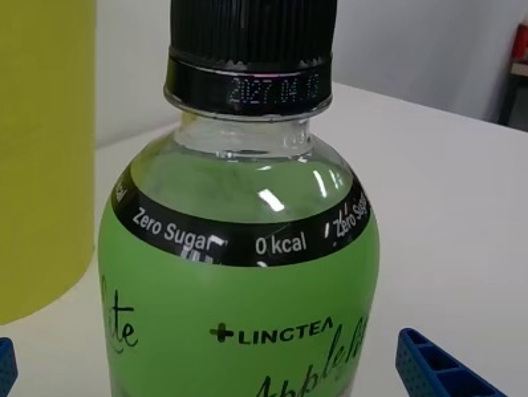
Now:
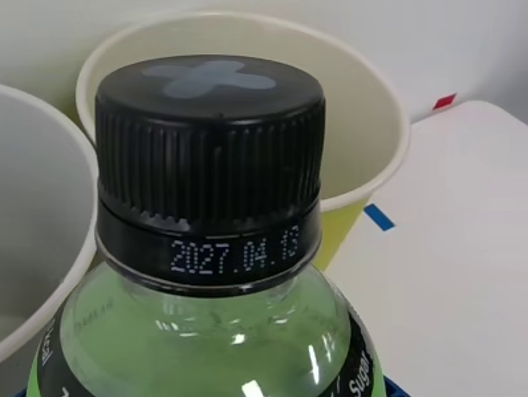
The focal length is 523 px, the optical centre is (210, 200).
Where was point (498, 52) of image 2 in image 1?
hidden
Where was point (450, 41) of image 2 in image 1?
out of view
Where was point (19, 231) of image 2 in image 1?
out of view
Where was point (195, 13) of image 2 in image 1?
out of view
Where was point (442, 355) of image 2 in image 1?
hidden
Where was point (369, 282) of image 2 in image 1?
hidden
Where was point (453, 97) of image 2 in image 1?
hidden
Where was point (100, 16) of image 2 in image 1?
out of view
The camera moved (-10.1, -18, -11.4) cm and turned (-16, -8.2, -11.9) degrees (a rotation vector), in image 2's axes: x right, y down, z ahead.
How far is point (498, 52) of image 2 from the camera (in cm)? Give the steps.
Same point in image 1: hidden, so can't triangulate
Depth ≈ 69.5 cm
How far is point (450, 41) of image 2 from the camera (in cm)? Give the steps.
Same point in image 1: out of view, so can't triangulate
Depth ≈ 61.7 cm
